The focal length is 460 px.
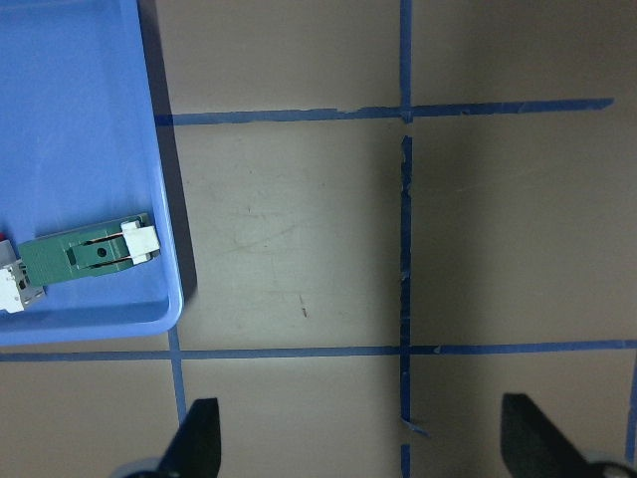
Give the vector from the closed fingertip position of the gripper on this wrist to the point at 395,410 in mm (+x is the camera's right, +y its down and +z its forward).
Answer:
(67, 125, 336)

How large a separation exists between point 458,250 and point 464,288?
0.131ft

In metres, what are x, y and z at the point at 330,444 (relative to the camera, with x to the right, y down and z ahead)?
(0.011, 0.225, 0.508)

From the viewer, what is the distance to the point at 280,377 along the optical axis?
19.34 inches

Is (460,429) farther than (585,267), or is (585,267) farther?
(460,429)

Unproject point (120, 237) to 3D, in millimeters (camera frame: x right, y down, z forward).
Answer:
(-181, -3, 417)

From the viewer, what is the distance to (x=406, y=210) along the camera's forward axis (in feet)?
1.459

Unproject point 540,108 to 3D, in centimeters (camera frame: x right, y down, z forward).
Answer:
(19.9, -12.0, 41.8)

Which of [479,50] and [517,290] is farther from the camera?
[517,290]

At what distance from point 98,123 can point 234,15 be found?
16.2 cm

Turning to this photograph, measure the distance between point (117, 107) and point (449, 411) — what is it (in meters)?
0.453

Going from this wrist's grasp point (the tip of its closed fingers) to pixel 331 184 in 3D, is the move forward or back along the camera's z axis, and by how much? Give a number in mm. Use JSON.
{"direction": "forward", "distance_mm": 281}

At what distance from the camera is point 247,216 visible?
45.1cm

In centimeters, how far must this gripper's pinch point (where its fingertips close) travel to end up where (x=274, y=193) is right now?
30.8

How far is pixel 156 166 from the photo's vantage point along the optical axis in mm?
415

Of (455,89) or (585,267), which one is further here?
(585,267)

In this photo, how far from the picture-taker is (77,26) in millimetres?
412

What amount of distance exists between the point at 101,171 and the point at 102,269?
97 millimetres

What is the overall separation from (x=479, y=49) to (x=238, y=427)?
45.1 centimetres

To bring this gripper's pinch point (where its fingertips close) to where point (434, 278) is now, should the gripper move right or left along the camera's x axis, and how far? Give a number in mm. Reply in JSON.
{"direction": "right", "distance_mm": 100}

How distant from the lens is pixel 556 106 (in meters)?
0.417

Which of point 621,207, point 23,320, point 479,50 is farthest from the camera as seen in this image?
point 23,320

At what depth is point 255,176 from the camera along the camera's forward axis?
1.449 feet

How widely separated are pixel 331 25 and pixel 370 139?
0.105 metres

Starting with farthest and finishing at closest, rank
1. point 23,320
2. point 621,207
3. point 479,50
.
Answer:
point 23,320
point 621,207
point 479,50

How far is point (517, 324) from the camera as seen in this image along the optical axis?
18.44 inches

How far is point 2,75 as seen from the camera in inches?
16.68
